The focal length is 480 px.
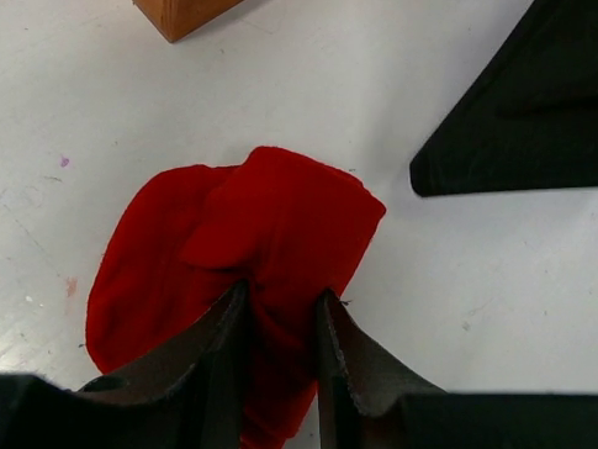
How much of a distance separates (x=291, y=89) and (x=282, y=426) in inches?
5.05

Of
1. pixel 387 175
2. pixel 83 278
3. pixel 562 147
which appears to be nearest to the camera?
pixel 562 147

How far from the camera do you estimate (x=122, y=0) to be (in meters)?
0.18

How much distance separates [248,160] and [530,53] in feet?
0.27

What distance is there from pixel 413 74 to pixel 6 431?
0.718 ft

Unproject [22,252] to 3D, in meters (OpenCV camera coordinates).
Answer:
(-0.086, 0.009, 0.150)

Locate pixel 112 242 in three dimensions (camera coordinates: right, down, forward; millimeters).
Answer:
(-56, 5, 145)

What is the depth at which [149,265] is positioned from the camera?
0.468 ft

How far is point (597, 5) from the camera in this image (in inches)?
4.68

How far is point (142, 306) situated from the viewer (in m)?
0.14

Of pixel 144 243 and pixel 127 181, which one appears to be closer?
pixel 144 243

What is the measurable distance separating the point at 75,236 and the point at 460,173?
0.12 m

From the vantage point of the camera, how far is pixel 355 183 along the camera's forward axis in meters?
0.14

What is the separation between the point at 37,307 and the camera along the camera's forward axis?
0.15 metres

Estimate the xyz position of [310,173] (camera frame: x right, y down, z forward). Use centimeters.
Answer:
(0.3, -1.4, 13.8)

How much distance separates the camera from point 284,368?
0.445ft

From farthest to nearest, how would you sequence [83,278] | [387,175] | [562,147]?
[387,175] → [83,278] → [562,147]

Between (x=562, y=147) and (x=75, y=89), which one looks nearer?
(x=562, y=147)

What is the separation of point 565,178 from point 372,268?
81mm

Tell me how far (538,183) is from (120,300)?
4.81 inches

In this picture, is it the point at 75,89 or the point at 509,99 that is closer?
the point at 509,99

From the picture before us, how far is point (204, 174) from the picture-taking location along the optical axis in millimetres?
152

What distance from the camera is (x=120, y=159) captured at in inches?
6.58
